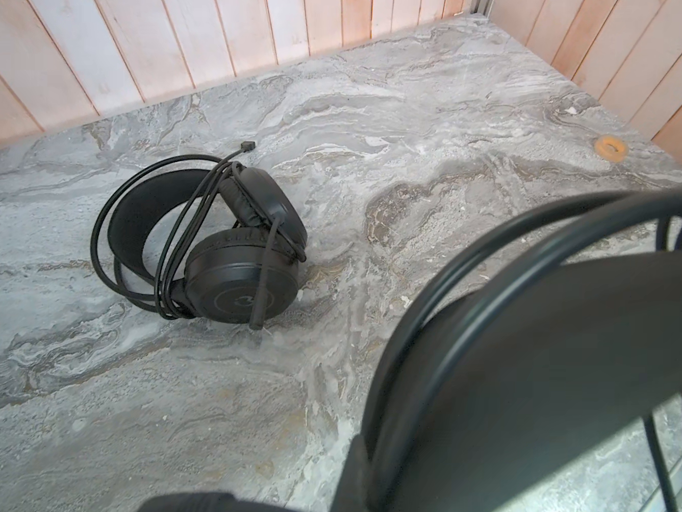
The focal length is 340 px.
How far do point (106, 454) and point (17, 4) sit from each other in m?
0.482

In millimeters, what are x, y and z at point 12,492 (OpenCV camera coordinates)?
(-261, 177, 304)

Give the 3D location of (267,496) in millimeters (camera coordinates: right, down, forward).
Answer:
(-59, 188, 296)

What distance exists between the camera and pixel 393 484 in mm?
64

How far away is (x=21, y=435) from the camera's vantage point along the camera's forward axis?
0.325m

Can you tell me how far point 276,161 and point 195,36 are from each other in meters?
0.238

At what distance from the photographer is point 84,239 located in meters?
0.424

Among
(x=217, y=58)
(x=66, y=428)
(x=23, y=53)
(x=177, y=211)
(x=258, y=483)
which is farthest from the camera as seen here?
(x=217, y=58)

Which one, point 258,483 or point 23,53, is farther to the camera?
point 23,53

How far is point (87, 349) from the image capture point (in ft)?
1.183

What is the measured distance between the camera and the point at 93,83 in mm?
529

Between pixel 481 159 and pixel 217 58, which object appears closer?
pixel 481 159

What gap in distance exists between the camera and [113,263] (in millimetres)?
398

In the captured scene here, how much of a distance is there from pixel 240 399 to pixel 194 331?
0.084 m

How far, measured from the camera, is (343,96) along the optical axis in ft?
1.845

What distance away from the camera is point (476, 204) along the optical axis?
0.451 metres

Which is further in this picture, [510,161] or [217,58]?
[217,58]

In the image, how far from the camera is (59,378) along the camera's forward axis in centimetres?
34.7

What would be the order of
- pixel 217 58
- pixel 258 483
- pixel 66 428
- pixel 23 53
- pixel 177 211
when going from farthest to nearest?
pixel 217 58 → pixel 23 53 → pixel 177 211 → pixel 66 428 → pixel 258 483

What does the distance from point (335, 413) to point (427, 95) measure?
1.593 ft

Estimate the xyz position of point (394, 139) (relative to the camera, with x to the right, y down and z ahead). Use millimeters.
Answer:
(83, -164, 513)

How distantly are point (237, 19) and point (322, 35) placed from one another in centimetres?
15.5

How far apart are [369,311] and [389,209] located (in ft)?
0.452
